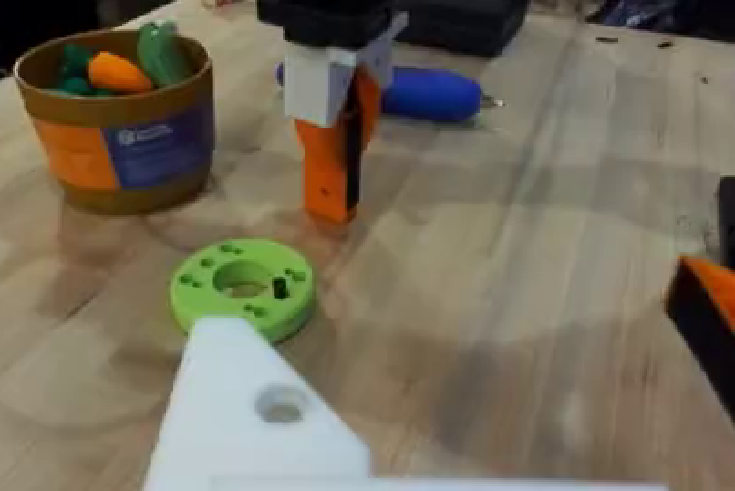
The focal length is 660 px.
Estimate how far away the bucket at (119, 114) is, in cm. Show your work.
True size ≈ 12.3 cm
Edges: (33, 127), (213, 116)
Size in the image = √((213 − 33)² + (127 − 116)²) = 180 px
Depth = focal length × true size / size in the image = 660 × 12.3 / 180 = 45.1 cm
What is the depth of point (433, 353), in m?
0.398
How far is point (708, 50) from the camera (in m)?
0.838
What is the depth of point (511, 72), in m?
0.757
